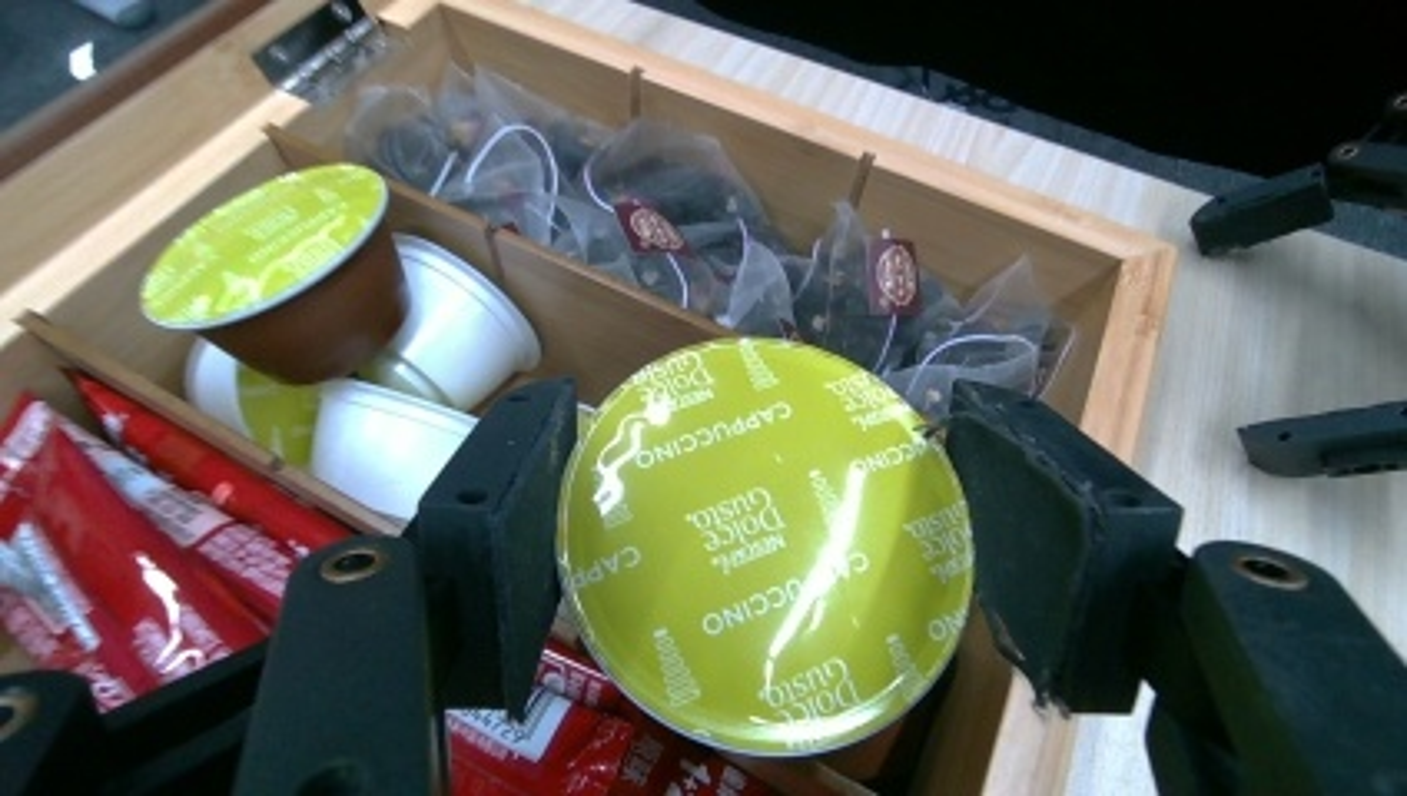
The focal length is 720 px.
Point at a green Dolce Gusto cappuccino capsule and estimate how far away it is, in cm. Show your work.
Position in the image: (764, 535)
Opposite edges: (764, 339), (764, 754)
Apparent size = 754 - 339 = 415 px
Actual size ≈ 5.0 cm
Distance from the camera = focal length * actual size / apparent size = 720 * 5.0 / 415 = 8.7 cm
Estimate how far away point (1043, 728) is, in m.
0.12
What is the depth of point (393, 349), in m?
0.17
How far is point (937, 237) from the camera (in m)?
0.19
